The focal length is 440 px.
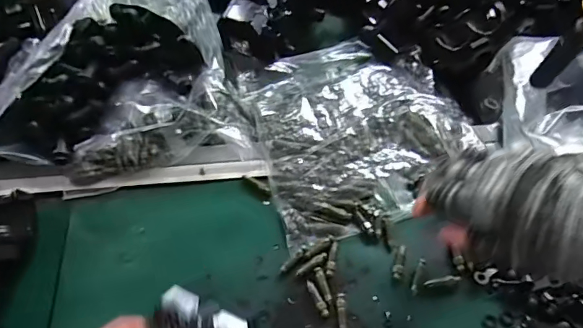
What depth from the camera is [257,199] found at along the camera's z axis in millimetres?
384

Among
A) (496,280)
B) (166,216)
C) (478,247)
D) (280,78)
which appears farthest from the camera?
(280,78)

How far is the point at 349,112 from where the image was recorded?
0.404m

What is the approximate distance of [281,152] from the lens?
1.276 feet

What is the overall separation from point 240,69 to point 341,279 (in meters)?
0.226

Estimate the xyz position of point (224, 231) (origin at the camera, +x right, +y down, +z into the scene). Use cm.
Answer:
(-5.6, 5.7, 37.4)

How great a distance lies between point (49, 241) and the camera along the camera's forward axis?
1.206ft

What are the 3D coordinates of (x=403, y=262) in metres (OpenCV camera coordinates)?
(0.089, 0.077, 0.350)

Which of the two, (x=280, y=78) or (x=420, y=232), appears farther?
(x=280, y=78)

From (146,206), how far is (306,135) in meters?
0.153

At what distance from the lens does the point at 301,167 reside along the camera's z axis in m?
0.379

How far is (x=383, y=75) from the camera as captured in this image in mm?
432

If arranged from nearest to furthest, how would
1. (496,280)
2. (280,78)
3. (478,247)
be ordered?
(478,247) < (496,280) < (280,78)

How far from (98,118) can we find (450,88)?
0.330 meters

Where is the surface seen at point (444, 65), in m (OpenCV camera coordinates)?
(0.145, -0.094, 0.422)

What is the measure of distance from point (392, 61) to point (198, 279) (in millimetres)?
286

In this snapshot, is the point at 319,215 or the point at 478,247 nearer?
the point at 478,247

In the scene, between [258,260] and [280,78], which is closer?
[258,260]

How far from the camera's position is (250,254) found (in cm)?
36.2

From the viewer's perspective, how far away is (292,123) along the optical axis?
398 millimetres

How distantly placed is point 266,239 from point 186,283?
0.072m

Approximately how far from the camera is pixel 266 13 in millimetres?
431

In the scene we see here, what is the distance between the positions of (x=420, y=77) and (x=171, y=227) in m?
0.278
